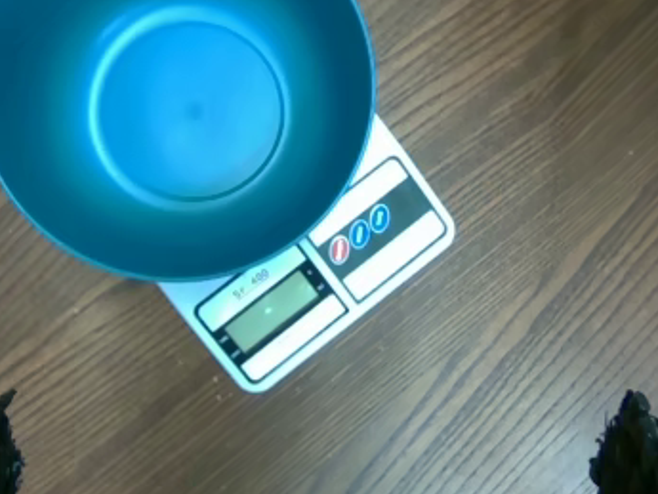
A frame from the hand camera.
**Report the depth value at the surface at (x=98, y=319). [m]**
Maybe 0.35 metres.

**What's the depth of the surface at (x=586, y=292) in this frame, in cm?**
The surface at (x=586, y=292) sits about 38 centimetres away.

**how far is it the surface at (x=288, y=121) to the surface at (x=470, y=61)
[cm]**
Roughly 12 centimetres.

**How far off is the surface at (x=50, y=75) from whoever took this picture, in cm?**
29 centimetres.

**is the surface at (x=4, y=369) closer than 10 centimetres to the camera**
no

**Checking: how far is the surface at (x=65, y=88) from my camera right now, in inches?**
Close to 12 inches.

